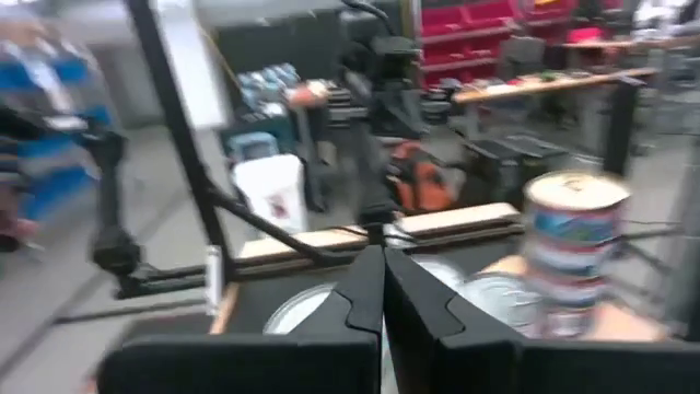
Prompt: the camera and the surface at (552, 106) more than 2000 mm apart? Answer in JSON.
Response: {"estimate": true}

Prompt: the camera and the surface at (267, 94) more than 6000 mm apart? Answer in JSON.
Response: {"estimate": false}

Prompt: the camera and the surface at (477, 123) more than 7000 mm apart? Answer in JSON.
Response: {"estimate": false}

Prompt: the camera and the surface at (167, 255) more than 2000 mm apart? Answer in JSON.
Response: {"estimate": true}

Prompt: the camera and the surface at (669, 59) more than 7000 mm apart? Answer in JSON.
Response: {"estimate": false}

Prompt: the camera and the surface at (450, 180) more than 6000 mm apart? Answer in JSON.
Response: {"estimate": false}

